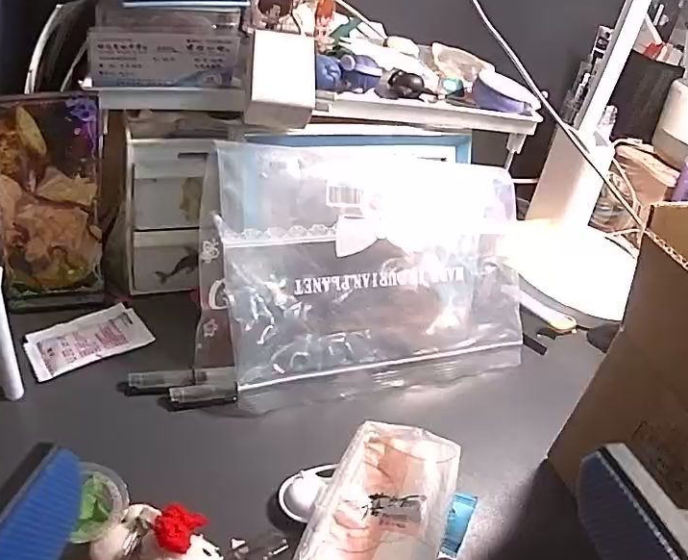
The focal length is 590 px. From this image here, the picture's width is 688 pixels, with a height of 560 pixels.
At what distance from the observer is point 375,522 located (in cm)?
27.4

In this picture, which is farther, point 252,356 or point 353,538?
point 252,356

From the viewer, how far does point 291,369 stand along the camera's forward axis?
0.355 m

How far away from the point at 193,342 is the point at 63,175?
0.462 ft

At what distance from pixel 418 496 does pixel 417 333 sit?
0.462ft

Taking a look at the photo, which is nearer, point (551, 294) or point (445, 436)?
point (445, 436)

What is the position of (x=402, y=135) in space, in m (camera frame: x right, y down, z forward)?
(0.042, -0.103, 0.410)

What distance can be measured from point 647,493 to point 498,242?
0.348 meters

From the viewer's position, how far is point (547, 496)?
12.97 inches

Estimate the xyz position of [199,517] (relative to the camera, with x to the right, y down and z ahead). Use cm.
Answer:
(-6.7, 11.1, 25.5)

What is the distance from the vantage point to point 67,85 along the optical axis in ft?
1.122

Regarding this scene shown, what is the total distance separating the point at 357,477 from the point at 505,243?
0.218 meters

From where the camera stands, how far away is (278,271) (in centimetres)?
35.3

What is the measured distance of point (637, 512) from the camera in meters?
0.085

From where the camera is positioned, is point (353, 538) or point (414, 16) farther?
point (414, 16)

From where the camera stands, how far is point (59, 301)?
0.386 meters

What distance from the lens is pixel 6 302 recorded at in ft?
1.224
